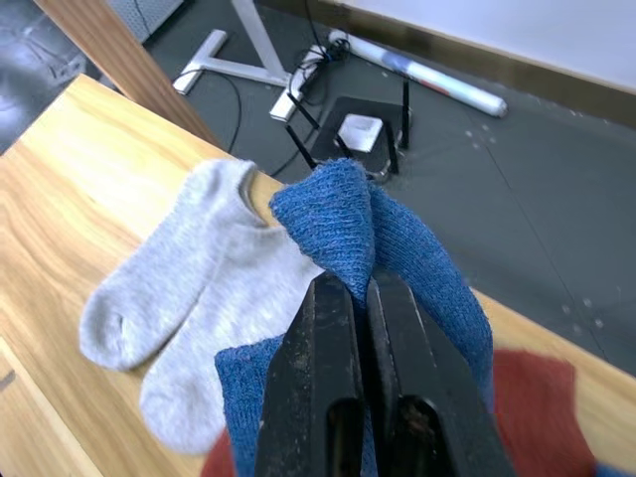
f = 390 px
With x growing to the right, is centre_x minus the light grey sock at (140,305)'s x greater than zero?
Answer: yes
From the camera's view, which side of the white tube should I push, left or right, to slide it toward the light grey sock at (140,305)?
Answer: right
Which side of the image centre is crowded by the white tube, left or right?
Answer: right
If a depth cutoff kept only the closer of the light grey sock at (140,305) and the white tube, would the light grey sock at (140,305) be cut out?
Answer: no
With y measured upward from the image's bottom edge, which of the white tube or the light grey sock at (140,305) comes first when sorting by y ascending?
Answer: the light grey sock
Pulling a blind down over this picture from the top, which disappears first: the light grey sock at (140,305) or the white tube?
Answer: the white tube
